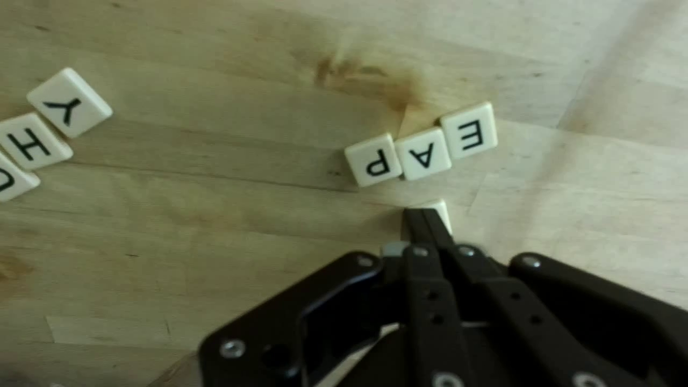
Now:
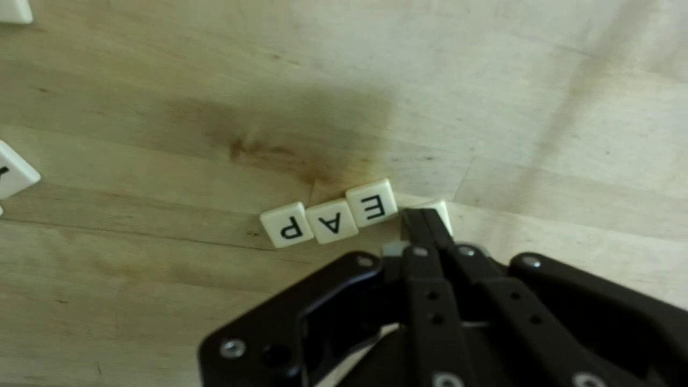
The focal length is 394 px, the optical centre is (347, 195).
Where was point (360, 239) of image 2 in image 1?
[450, 175]
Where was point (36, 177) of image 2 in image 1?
[108, 112]
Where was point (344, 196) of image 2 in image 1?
[438, 124]
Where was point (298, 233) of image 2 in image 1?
[385, 169]
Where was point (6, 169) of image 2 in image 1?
[78, 101]
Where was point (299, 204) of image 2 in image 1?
[387, 135]
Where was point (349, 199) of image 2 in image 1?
[444, 126]
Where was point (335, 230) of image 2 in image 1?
[426, 164]
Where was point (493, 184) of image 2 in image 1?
[605, 105]
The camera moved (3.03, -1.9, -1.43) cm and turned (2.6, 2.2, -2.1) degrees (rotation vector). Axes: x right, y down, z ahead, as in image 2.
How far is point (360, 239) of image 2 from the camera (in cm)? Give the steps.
Match in image 1: (450, 175)
Lens distortion: small
With the camera's turn undone = (450, 175) rotated by (-2.6, -2.2, 2.1) degrees = (434, 196)
Disparity in x = 434 − 360 = 74 px
Pixels from centre = 434 − 347 = 87 px
Depth = (focal length × move right − pixels from centre × move ahead) / disparity = (394 × 3.03 − 87 × (-1.43)) / 74 = (1193.82 − (-124.41)) / 74 = 1318.23 / 74 = 17.8 cm
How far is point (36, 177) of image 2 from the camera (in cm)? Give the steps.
Match in image 1: (108, 112)
Lens distortion: small
With the camera's turn undone = (108, 112) rotated by (-2.6, -2.2, 2.1) degrees = (92, 120)
Disparity in y = 120 − 177 = -57 px
Pixels from centre = 120 − 195 = -75 px
Depth = (focal length × move down − pixels from centre × move ahead) / disparity = (394 × (-1.9) − (-75) × (-1.43)) / (-57) = (-748.6 − 107.25) / (-57) = -855.85 / (-57) = 15.0 cm
